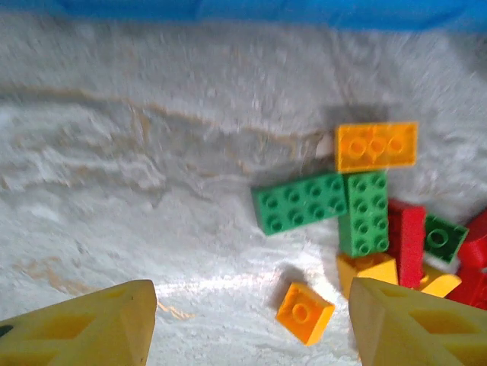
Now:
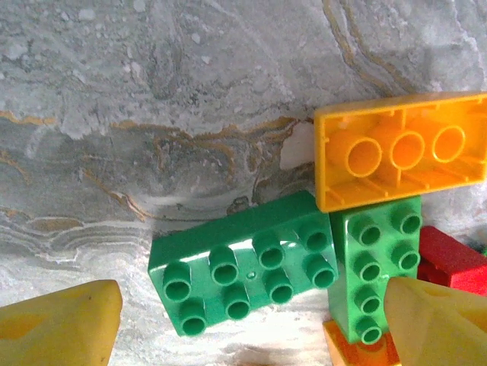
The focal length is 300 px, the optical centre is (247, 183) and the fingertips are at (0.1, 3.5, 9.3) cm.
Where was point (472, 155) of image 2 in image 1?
[407, 152]
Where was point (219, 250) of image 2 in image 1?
[290, 188]
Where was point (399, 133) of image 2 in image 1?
[372, 138]
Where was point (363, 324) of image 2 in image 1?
[359, 242]
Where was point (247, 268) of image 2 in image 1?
[303, 200]
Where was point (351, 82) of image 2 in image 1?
[350, 116]
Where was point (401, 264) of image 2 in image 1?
[377, 205]
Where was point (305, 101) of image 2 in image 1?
[328, 123]
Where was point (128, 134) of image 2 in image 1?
[248, 133]
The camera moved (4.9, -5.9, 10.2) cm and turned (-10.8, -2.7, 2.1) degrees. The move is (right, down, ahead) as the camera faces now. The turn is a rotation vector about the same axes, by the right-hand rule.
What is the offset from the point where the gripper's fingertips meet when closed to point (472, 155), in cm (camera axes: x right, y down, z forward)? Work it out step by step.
In image 1: (407, 152)
Lens distortion: small
Corrected for the turn = (407, 152) rotated by (10.8, 2.7, -2.1) degrees = (430, 85)
Shift in y = 85 - 155 = -70 px
Pixels from centre = 85 - 183 = -98 px
Depth = (focal length * move down - pixels from centre * move ahead) / shift = (300 * (-5.9) - (-98) * 10.2) / (-70) = (-1770 - (-999.6)) / (-70) = -770.4 / (-70) = 11.0 cm
Right of the camera: about 8.4 cm
Down from the camera: about -1.0 cm
From the fingertips = (right, down, depth) - fingertips = (8.4, -1.0, 11.0) - (0.1, 3.5, 9.3) = (8.3, -4.5, 1.7) cm
Is that point where the fingertips would close? no
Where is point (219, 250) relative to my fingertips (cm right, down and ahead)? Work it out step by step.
In image 1: (290, 188)
Lens distortion: small
Corrected for the turn = (290, 188) rotated by (10.8, 2.7, -2.1) degrees = (304, 129)
Shift in y = 129 - 250 = -121 px
Pixels from centre = 129 - 183 = -54 px
Depth = (focal length * move down - pixels from centre * move ahead) / shift = (300 * (-5.9) - (-54) * 10.2) / (-121) = (-1770 - (-550.8)) / (-121) = -1219.2 / (-121) = 10.1 cm
Right of the camera = (x - centre x) * depth / focal length = (219 - 247) * 10.1 / 300 = -0.9 cm
Down from the camera = (y - centre y) * depth / focal length = (250 - 183) * 10.1 / 300 = 2.3 cm
From the fingertips = (right, down, depth) - fingertips = (-0.9, 2.3, 10.1) - (0.1, 3.5, 9.3) = (-1.0, -1.2, 0.8) cm
Is that point where the fingertips would close? maybe
